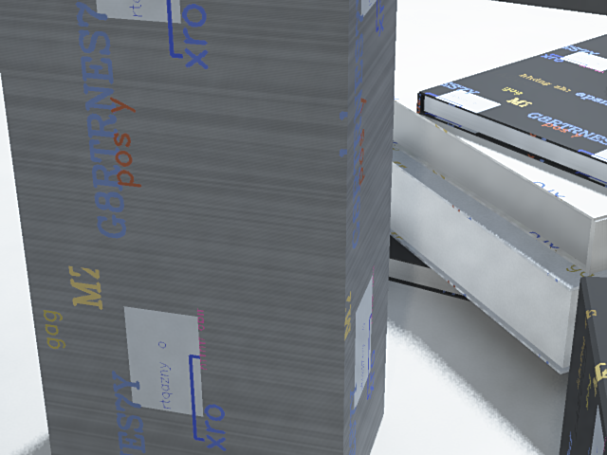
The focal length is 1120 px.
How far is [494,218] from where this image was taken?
0.418 meters

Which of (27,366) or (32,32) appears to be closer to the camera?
(32,32)

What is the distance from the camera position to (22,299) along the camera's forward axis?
0.457m

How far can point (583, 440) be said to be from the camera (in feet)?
0.630

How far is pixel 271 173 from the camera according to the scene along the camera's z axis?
0.285m

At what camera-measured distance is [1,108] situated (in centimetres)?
65.2

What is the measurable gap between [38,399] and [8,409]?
0.011m

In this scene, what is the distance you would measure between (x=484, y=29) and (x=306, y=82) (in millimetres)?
537

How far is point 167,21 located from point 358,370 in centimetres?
11.6

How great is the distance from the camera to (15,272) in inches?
18.77

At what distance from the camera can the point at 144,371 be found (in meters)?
0.325

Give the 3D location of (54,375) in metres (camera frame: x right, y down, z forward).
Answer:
(-0.074, 0.044, 0.335)

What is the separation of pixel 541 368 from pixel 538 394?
17 millimetres

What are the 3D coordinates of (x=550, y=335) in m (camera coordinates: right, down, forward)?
(0.086, 0.037, 0.390)

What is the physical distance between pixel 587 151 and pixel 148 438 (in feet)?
0.598

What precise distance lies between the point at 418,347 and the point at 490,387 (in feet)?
0.115

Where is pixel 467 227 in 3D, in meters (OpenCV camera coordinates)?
(0.062, 0.000, 0.426)

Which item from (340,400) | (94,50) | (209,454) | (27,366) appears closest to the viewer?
(94,50)

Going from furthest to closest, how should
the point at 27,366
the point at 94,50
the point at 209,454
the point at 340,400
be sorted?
the point at 27,366 → the point at 209,454 → the point at 340,400 → the point at 94,50

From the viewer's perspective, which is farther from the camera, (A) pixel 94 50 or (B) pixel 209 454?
(B) pixel 209 454

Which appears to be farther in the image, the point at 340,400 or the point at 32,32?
the point at 340,400

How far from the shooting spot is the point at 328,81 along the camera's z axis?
27.0 centimetres

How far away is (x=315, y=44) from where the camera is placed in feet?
0.875
